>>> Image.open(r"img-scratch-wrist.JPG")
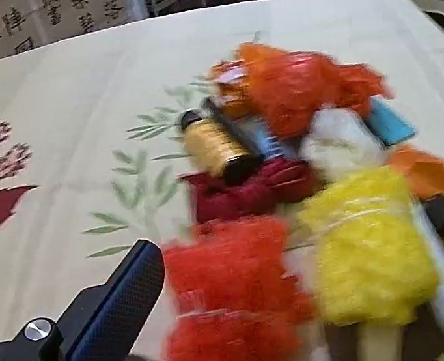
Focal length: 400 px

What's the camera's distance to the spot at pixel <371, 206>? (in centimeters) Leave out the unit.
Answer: 15.4
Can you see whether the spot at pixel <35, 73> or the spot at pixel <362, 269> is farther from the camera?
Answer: spot at pixel <35, 73>
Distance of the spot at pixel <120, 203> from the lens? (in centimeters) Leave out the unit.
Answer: 25.2
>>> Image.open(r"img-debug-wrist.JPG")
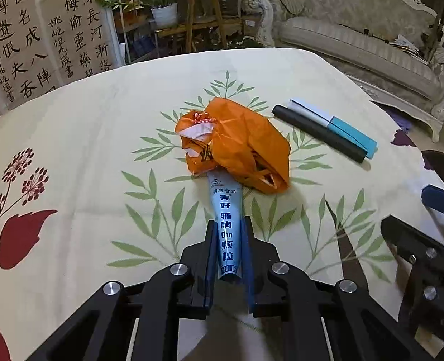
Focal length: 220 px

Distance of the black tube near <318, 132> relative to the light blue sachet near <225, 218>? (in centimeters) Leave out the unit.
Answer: 11.8
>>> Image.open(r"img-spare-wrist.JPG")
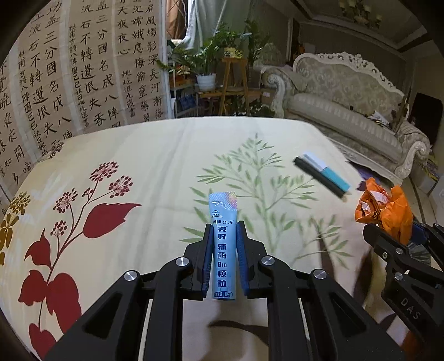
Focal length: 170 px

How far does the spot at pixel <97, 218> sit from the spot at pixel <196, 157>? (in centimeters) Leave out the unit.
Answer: 17.2
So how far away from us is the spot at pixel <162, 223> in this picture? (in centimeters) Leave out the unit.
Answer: 17.1
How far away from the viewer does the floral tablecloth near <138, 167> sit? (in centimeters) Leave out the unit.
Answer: 24.3
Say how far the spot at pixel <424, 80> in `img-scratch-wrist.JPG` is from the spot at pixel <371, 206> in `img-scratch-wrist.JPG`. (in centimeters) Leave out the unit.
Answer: 17.5
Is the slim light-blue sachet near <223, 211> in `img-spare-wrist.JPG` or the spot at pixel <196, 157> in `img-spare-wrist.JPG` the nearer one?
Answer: slim light-blue sachet near <223, 211> in `img-spare-wrist.JPG`
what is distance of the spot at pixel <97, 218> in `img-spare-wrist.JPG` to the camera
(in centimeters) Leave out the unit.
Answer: 16.7
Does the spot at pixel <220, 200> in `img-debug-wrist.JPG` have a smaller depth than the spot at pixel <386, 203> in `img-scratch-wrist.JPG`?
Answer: Yes
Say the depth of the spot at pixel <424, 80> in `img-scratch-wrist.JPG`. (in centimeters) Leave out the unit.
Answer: 27.2
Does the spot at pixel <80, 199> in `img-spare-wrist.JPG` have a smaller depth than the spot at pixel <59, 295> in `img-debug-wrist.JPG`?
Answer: No
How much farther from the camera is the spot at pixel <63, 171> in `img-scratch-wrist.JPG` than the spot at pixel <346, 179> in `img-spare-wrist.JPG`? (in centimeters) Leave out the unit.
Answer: 5.8
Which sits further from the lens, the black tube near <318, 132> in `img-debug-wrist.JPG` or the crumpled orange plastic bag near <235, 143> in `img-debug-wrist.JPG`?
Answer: black tube
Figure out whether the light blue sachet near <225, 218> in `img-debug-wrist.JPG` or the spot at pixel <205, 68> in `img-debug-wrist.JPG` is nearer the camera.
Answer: light blue sachet near <225, 218> in `img-debug-wrist.JPG`
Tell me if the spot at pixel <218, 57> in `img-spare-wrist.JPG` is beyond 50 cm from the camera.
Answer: Yes
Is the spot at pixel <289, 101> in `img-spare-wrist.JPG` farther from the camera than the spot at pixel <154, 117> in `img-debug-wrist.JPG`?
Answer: Yes
